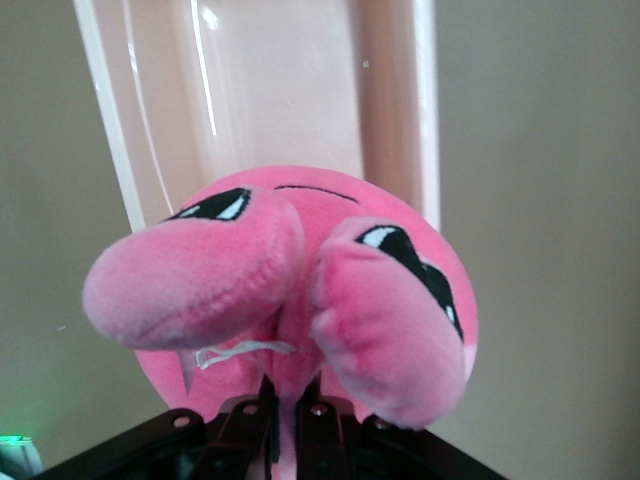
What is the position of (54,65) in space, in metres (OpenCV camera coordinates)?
(-0.274, -0.180, 0.392)

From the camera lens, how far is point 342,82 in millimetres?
396

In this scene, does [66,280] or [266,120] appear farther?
[66,280]

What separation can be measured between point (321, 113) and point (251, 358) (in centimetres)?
32.4

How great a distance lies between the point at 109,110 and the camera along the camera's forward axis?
0.27m

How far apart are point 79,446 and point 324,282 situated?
60.7 cm

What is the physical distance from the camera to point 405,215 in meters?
0.14

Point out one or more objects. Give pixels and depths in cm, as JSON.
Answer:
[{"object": "toy", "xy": [290, 289], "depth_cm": 11.0}, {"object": "tub", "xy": [290, 100], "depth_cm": 40.1}]

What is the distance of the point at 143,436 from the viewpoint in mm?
104

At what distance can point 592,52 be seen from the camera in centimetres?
38.4

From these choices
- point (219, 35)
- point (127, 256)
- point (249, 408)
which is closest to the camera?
point (127, 256)

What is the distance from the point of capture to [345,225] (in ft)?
0.38

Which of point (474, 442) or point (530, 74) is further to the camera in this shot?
point (474, 442)

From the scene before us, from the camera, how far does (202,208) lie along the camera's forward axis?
115 mm

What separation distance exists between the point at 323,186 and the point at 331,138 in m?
0.28

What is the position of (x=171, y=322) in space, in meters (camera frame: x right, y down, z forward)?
(-0.035, 0.019, 0.090)

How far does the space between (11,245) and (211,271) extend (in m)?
0.49

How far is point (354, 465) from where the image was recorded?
0.11 metres
